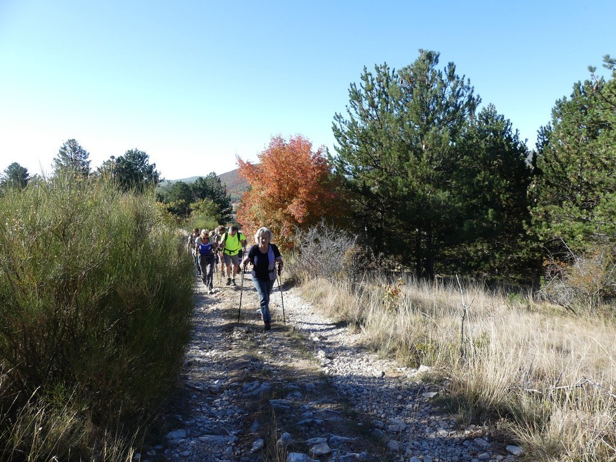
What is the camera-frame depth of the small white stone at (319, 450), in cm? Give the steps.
Edge pixels: (310, 452), (330, 448)
Real span across the view ≈ 16.4 cm
Span in the image = sqrt((330 - 310)^2 + (452 - 448)^2) = 20 px
Focal length ≈ 380 px
Distance from the camera = focal length * real span / span in the image = 380 * 16.4 / 20 = 311.6 cm
